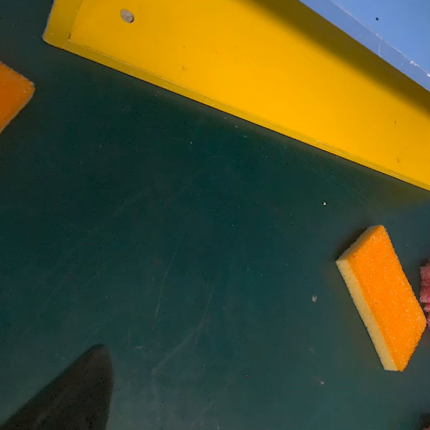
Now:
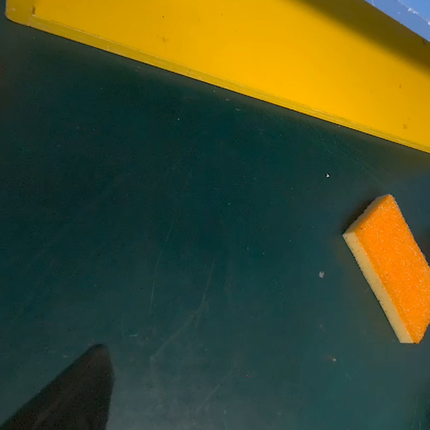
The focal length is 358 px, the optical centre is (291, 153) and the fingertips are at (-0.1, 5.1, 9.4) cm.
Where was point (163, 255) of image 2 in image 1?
[169, 271]
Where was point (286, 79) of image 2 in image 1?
[292, 110]
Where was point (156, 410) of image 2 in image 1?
[154, 422]
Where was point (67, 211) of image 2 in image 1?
[85, 225]
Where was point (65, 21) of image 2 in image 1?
[96, 46]
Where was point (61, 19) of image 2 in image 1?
[93, 45]
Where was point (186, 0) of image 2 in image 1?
[205, 32]
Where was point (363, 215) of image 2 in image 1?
[355, 243]
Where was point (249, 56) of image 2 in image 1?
[259, 87]
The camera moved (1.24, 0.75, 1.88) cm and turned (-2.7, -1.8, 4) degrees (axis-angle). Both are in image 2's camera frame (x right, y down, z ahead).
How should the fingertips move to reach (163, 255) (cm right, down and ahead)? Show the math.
Match in image 1: (169, 271)
Lens distortion: small
Corrected for the turn = (169, 271) rotated by (2.7, 1.8, -4) degrees = (191, 259)
Disparity in x = 191 - 163 = 28 px
Pixels from centre = 191 - 291 = -100 px
Depth = (focal length * move right - pixels from centre * move ahead) / disparity = (358 * 1.24 - (-100) * 1.88) / 28 = (443.92 - (-188)) / 28 = 631.92 / 28 = 22.6 cm
Right of the camera: about -8.1 cm
Down from the camera: about 5.9 cm
From the fingertips = (right, down, depth) - fingertips = (-8.1, 5.9, 22.6) - (-0.1, 5.1, 9.4) = (-8.0, 0.8, 13.2) cm
Would closing now pinch that exact spot? no
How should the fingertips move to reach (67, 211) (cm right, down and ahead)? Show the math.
Match in image 1: (85, 225)
Lens distortion: small
Corrected for the turn = (85, 225) rotated by (2.7, 1.8, -4) degrees = (106, 220)
Disparity in x = 106 - 67 = 39 px
Pixels from centre = 106 - 291 = -185 px
Depth = (focal length * move right - pixels from centre * move ahead) / disparity = (358 * 1.24 - (-185) * 1.88) / 39 = (443.92 - (-347.8)) / 39 = 791.72 / 39 = 20.3 cm
Right of the camera: about -12.7 cm
Down from the camera: about 3.0 cm
From the fingertips = (right, down, depth) - fingertips = (-12.7, 3.0, 20.3) - (-0.1, 5.1, 9.4) = (-12.6, -2.1, 10.9) cm
Would closing now pinch that exact spot? no
